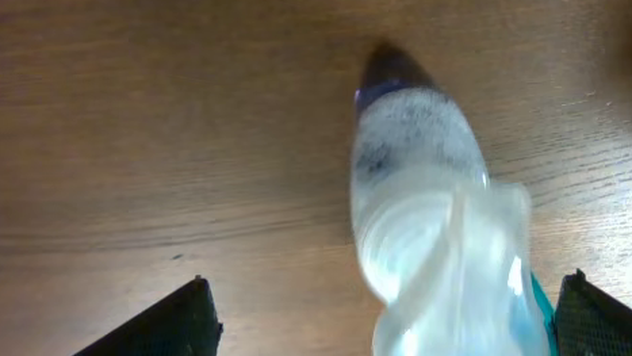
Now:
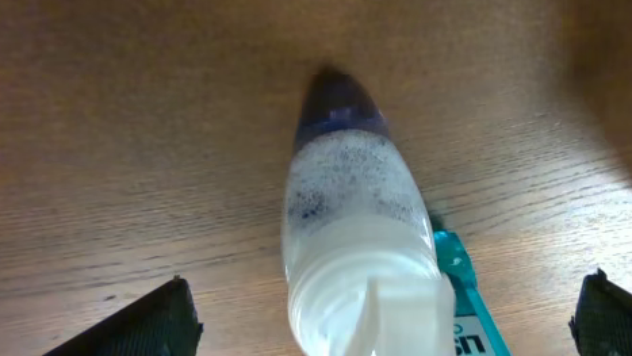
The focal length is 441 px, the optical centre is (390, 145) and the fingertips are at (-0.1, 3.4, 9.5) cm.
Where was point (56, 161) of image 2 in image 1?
[135, 128]
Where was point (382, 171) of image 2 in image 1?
[445, 126]
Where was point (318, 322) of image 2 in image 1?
[388, 257]
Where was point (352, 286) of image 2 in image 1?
[420, 222]
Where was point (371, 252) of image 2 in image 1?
[435, 194]
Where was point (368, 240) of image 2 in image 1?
[432, 186]
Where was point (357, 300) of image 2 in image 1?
[426, 234]
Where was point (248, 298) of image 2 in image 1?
[299, 265]
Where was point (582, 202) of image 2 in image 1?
[631, 184]
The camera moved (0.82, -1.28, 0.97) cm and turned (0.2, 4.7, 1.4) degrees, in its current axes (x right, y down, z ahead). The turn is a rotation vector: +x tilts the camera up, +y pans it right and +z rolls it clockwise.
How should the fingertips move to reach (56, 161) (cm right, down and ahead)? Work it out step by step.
In image 1: (135, 128)
Lens distortion: small, but the parallax is too slight for a reliable depth
Depth ≈ 21.2 cm
Right of the camera ≈ -16.3 cm
Down from the camera ≈ 0.8 cm
From the fingertips = (right, down, depth) - fingertips = (-16.3, 0.8, 21.2) - (-0.1, 3.4, 9.5) = (-16.2, -2.6, 11.7) cm
If I closed now, would that point be between the fingertips? no
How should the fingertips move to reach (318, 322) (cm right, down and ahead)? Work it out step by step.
In image 1: (388, 257)
Lens distortion: small
With the camera's turn undone = (388, 257) rotated by (-0.2, -4.7, -1.4) degrees = (354, 259)
Shift in y = 259 - 322 = -63 px
Pixels from centre = 259 - 145 = 114 px
Depth = (focal length * move down - pixels from centre * move ahead) / shift = (441 * (-1.28) - 114 * 0.97) / (-63) = (-564.48 - 110.58) / (-63) = -675.06 / (-63) = 10.7 cm
Right of the camera = (x - centre x) * depth / focal length = (318 - 390) * 10.7 / 441 = -1.7 cm
Down from the camera = (y - centre y) * depth / focal length = (322 - 145) * 10.7 / 441 = 4.3 cm
From the fingertips = (right, down, depth) - fingertips = (-1.7, 4.3, 10.7) - (-0.1, 3.4, 9.5) = (-1.6, 0.9, 1.2) cm
If I closed now, would that point be between the fingertips? maybe
